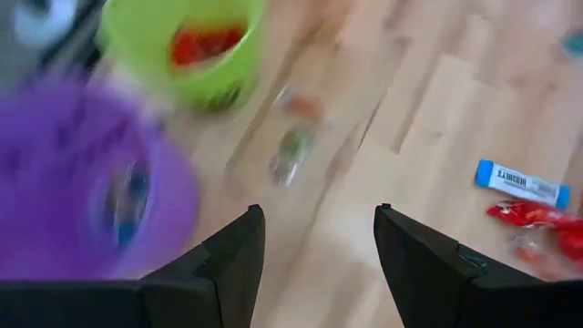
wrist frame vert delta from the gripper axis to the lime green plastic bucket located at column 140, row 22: up by 0.094 m
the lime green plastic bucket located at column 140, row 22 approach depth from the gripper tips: 0.246 m
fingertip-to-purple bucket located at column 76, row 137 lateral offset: left by 0.231 m
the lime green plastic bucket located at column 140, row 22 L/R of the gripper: left
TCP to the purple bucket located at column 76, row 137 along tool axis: 0.190 m
